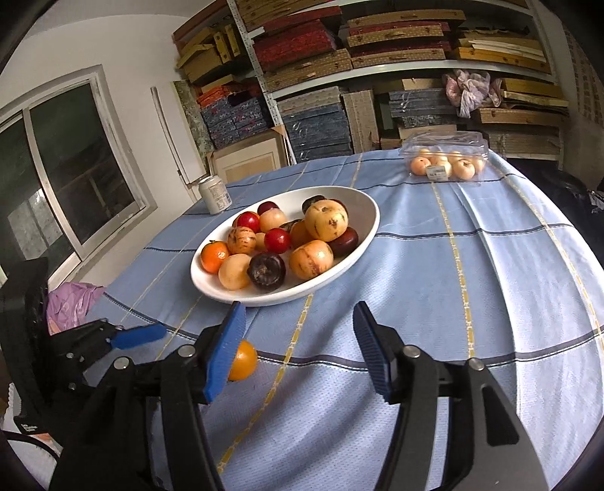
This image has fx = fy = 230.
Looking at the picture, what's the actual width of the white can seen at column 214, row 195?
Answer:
Roughly 61 mm.
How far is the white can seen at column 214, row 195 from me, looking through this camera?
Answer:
The white can seen at column 214, row 195 sits about 524 mm away.
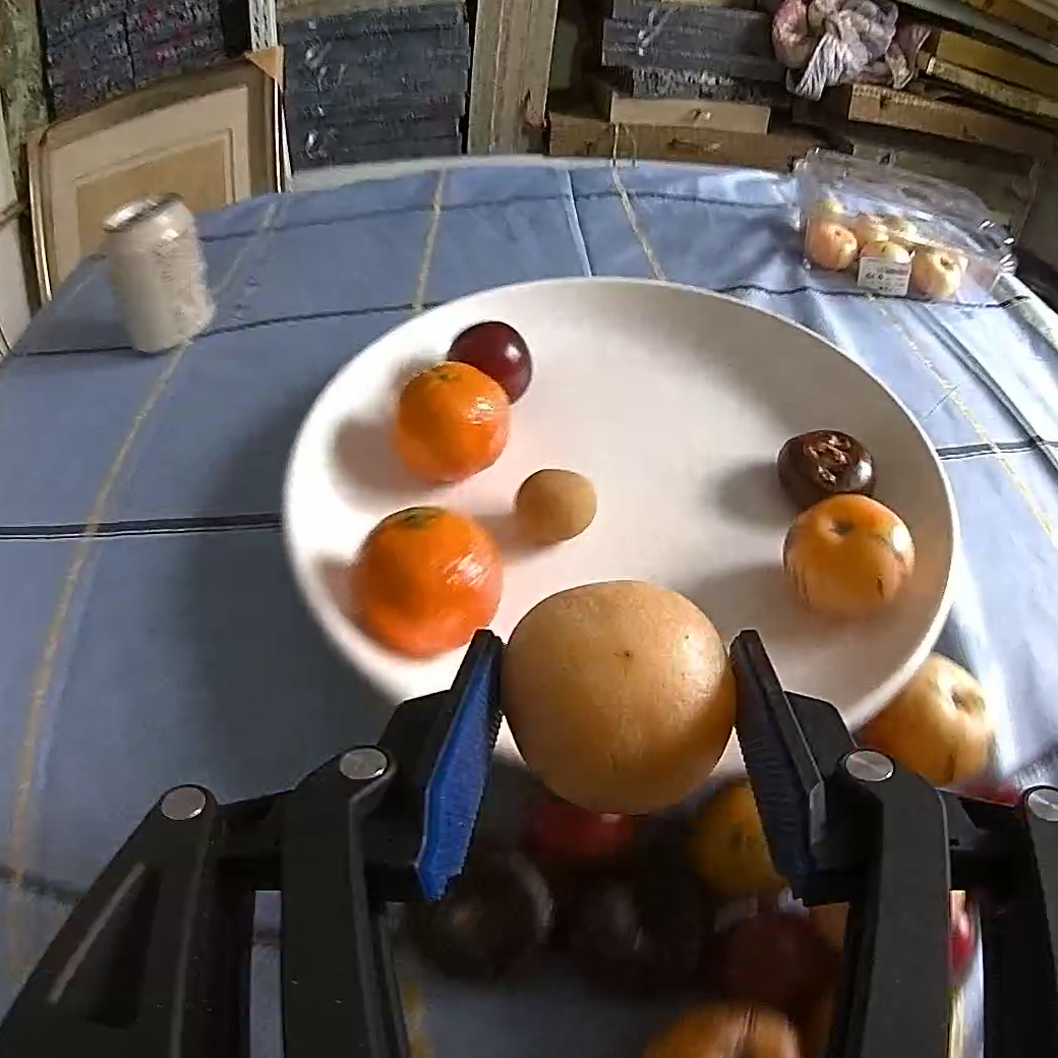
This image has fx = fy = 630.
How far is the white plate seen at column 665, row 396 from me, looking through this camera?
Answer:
The white plate seen at column 665, row 396 sits about 301 mm away.
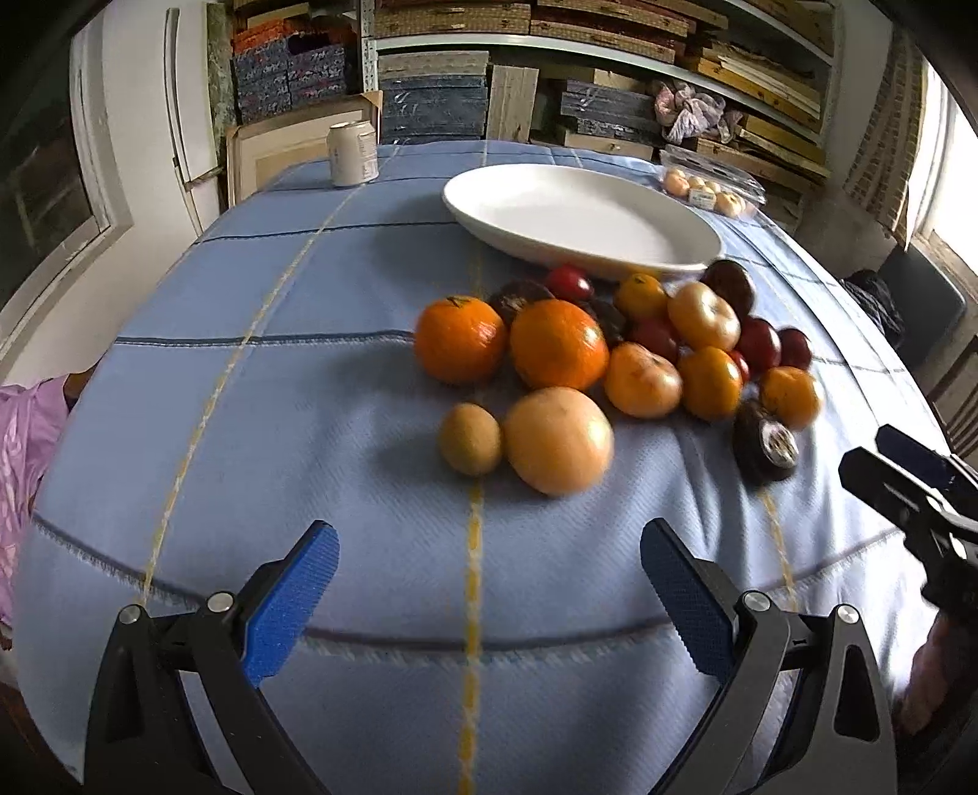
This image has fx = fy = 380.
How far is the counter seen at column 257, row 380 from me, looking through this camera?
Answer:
The counter seen at column 257, row 380 sits about 190 mm away.
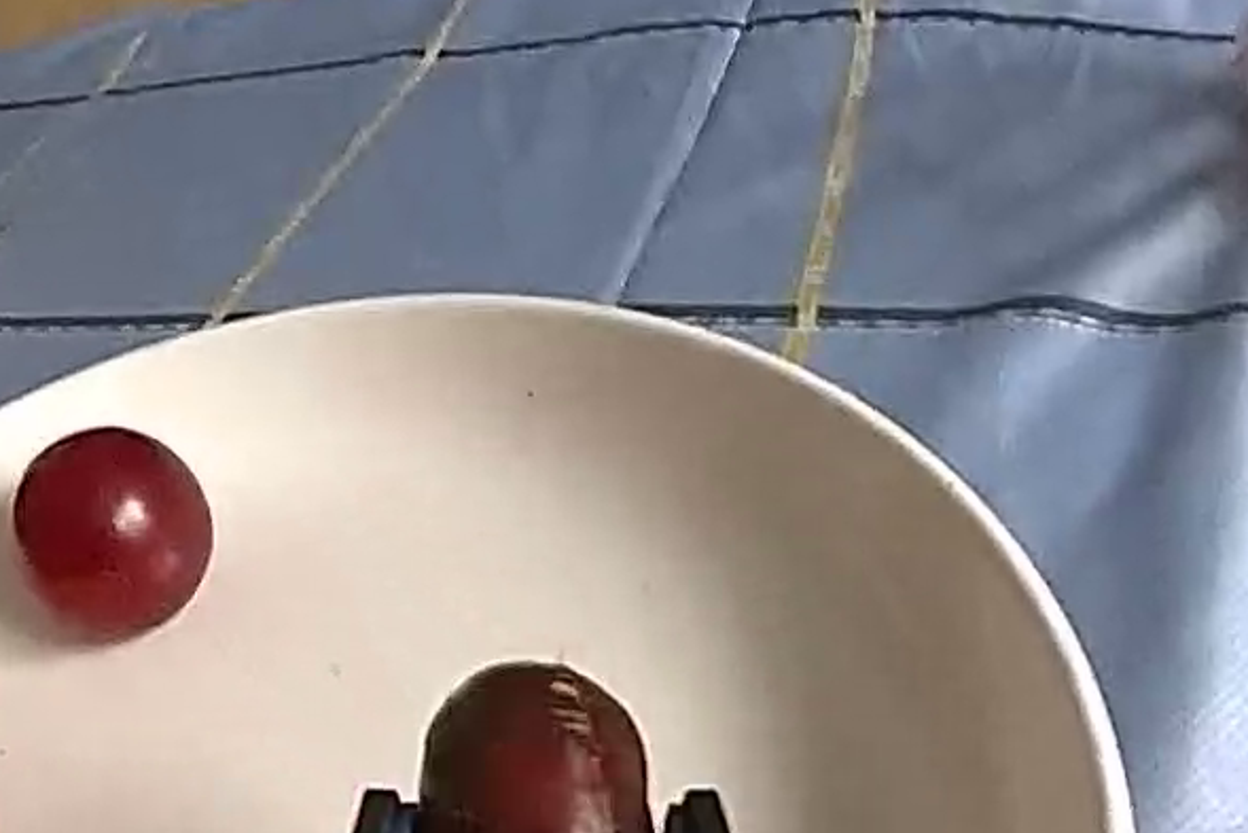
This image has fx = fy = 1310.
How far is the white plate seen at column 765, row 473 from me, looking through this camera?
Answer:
The white plate seen at column 765, row 473 sits about 219 mm away.
